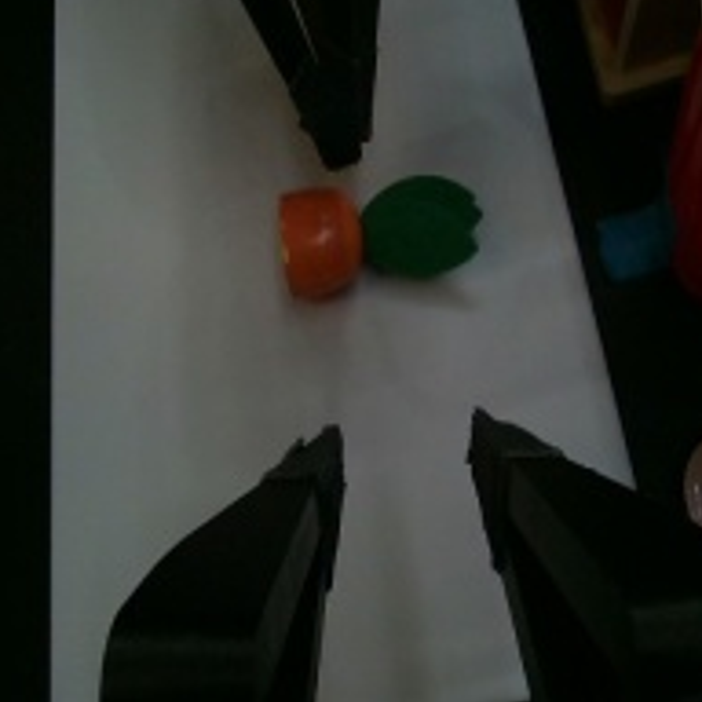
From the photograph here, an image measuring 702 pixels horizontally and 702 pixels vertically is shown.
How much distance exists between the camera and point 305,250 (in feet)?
0.876

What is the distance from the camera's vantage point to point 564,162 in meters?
0.284

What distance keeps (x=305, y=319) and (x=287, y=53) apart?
98 mm

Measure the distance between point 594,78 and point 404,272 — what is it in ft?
0.411

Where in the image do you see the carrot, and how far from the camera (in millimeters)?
(323, 239), 267 millimeters

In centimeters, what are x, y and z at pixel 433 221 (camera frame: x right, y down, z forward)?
(3.8, -4.4, 26.4)

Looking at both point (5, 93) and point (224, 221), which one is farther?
point (5, 93)

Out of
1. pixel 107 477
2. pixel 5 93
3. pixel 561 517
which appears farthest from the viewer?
pixel 5 93

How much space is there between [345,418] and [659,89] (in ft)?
0.607

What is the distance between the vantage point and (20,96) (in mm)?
383

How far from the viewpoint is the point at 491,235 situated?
0.931ft

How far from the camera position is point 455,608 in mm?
243

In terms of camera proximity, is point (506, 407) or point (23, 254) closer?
point (506, 407)

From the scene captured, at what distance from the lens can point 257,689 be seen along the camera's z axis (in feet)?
0.235

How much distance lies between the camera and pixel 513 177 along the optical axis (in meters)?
0.289

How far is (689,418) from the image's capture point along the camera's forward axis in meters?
0.240

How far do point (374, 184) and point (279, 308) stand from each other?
70mm

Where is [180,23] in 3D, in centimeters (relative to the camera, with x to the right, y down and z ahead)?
(-10.5, -15.1, 36.8)
